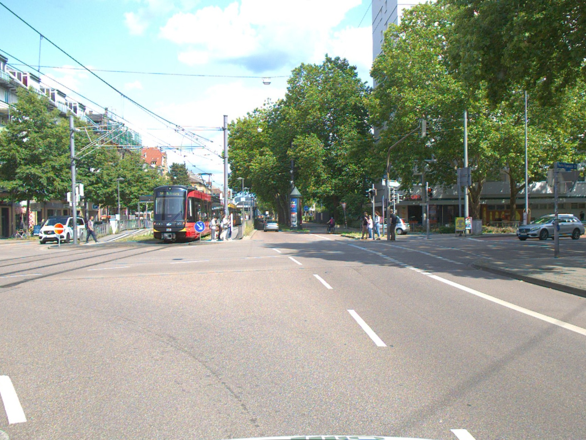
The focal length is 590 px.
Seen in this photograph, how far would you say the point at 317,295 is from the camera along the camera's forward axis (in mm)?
12282

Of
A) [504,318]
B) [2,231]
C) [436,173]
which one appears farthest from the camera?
[2,231]

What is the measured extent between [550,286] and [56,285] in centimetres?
1169

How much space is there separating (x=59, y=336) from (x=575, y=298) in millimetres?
9703

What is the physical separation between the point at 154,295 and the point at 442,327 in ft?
20.3

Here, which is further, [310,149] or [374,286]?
[310,149]

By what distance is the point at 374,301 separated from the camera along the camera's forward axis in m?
11.6

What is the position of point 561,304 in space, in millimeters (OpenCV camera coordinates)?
(5114, 1528, 11170)

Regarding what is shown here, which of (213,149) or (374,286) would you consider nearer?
(374,286)

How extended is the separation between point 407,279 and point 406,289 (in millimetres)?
1959

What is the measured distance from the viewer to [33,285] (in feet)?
46.5

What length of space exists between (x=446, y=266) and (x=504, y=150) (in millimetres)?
36654

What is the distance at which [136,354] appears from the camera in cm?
703

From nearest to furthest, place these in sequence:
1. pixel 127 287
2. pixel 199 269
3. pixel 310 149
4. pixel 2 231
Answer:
pixel 127 287 < pixel 199 269 < pixel 2 231 < pixel 310 149

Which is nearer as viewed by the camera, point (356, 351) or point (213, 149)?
point (356, 351)

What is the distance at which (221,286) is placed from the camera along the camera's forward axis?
13.7m

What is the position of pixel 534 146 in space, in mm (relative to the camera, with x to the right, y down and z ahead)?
(19616, -5652, 47511)

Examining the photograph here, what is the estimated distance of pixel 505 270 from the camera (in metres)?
16.7

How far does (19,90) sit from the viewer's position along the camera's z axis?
56.7m

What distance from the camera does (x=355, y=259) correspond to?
70.9 ft

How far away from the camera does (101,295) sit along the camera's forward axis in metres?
12.2

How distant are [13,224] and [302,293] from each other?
6019 centimetres

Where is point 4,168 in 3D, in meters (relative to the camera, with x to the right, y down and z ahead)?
(-27.17, -4.66, 56.37)
